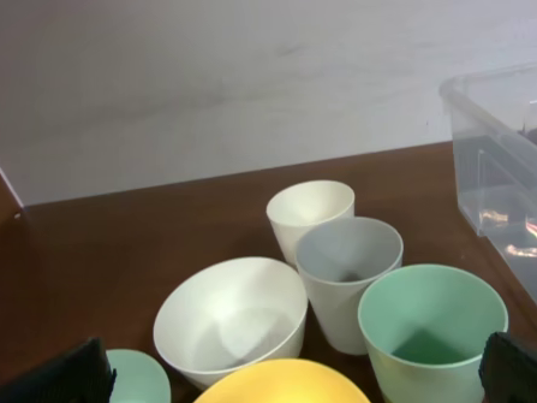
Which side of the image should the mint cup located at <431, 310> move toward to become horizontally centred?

left

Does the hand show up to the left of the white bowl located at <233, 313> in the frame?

no

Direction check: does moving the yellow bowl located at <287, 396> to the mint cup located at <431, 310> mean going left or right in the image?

right

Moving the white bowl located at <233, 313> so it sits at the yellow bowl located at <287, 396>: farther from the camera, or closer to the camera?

closer

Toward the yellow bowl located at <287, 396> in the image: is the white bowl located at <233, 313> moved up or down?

down

